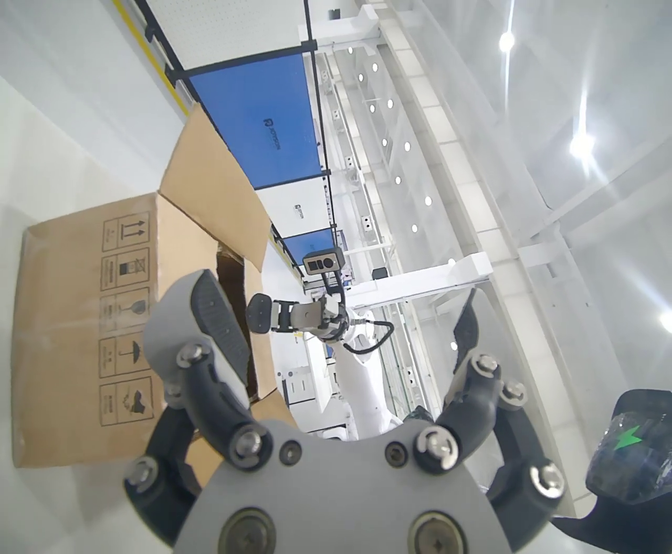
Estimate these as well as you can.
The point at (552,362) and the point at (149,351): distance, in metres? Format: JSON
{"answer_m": 5.88}
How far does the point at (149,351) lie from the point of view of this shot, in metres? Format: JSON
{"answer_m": 0.08}
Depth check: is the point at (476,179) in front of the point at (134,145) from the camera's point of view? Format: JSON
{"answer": false}
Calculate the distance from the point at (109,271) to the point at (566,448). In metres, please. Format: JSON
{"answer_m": 6.27}
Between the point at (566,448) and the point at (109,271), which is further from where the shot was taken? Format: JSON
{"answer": "point at (566,448)"}
